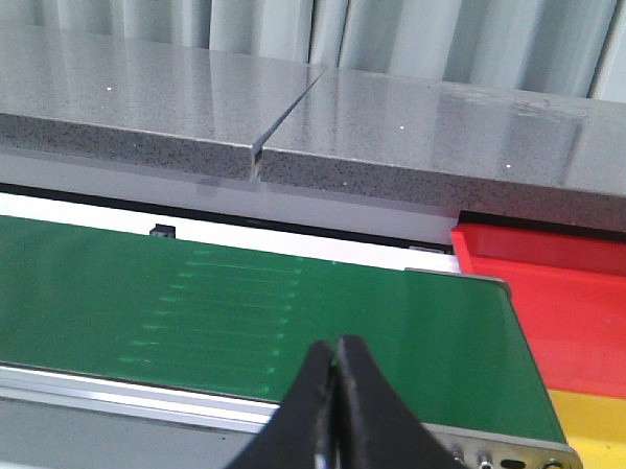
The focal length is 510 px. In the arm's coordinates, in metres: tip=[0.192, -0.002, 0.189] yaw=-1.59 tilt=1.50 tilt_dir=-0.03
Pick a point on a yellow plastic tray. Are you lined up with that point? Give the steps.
Yellow plastic tray: at (619, 436)
Spot straight below the gripper: below the picture
Gap right in the picture ≈ 0.201 m
Gap up in the picture ≈ 0.165 m
Picture right, in the arm's axes = (cos(yaw), sin(yaw)) = (cos(-1.59), sin(-1.59)) = (-0.019, -1.000)
Picture up, in the arm's axes = (-sin(yaw), cos(yaw)) = (1.000, -0.019)
Move = gap right × picture right + gap up × picture up = 0.201 × (-0.019, -1.000) + 0.165 × (1.000, -0.019) = (0.161, -0.204) m
Target = tip + move = (0.192, -0.002) + (0.161, -0.204) = (0.353, -0.206) m
Distance to move = √(0.161² + (-0.204)²) = 0.260 m
Lined up (within 0.02 m)? 0.260 ≥ 0.02, so no
